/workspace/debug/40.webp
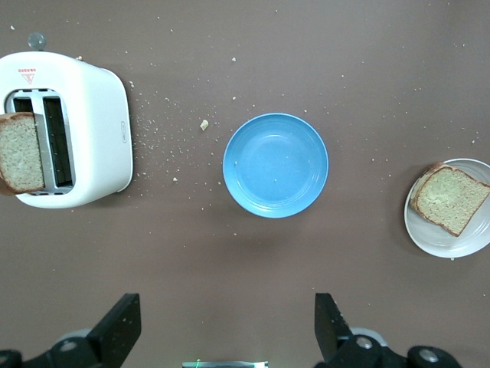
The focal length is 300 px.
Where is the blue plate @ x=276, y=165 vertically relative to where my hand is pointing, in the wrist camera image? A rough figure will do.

up 7 cm

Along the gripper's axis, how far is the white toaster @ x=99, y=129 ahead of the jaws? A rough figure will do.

approximately 30 cm

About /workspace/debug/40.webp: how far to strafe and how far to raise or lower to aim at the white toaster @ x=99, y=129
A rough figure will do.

left 22 cm, then up 12 cm

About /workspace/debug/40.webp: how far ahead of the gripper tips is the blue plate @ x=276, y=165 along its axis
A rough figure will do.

approximately 42 cm

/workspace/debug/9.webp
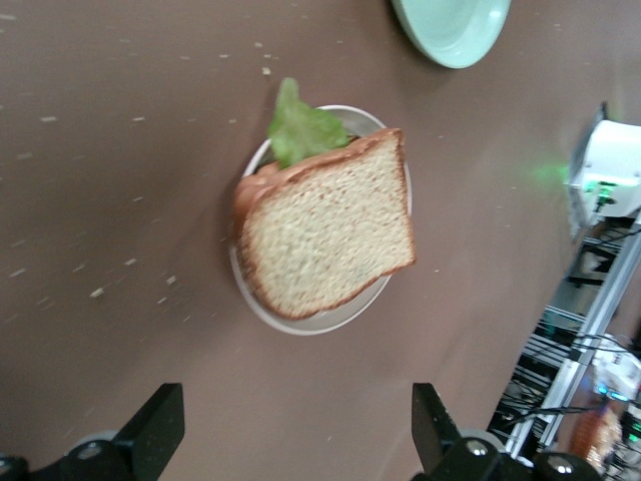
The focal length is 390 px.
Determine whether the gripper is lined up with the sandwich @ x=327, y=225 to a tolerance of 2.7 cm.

no

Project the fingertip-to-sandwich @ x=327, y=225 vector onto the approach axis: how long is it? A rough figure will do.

approximately 13 cm

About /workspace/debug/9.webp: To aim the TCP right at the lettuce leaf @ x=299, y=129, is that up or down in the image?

up

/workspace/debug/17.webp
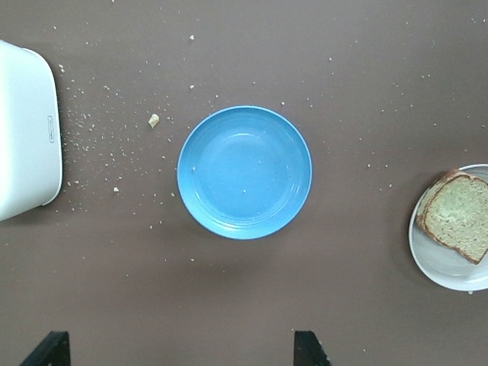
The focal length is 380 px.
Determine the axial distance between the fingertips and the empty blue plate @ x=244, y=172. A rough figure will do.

approximately 42 cm

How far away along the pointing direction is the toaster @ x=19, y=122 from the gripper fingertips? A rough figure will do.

approximately 30 cm

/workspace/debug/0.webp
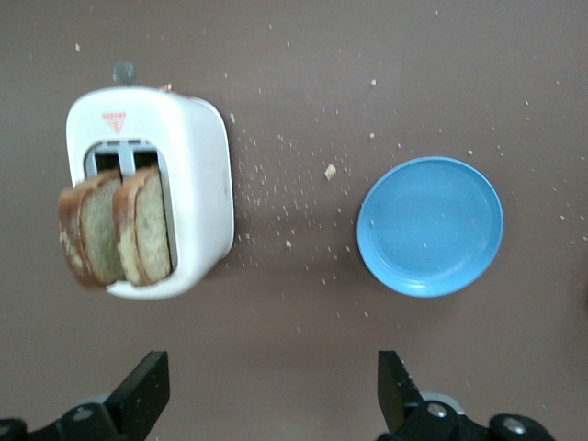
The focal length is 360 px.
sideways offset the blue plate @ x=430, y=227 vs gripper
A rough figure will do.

right 20 cm

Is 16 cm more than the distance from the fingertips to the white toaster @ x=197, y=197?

no

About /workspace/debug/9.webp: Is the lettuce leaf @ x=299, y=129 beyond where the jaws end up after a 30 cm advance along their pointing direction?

no

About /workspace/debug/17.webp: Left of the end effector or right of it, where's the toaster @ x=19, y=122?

left

